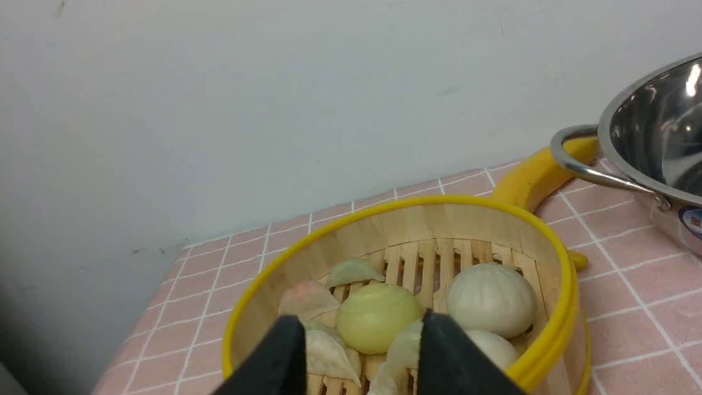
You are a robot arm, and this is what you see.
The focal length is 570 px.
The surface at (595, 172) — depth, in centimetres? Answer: Estimated at 37.2 cm.
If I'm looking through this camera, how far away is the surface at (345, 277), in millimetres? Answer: The camera is 445 mm from the surface at (345, 277).
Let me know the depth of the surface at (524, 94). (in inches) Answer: Around 21.6 in.
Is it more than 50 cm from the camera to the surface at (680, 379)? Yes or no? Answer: no
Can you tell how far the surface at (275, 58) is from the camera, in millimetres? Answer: Roughly 541 mm.
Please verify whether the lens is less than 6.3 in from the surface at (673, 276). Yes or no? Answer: no
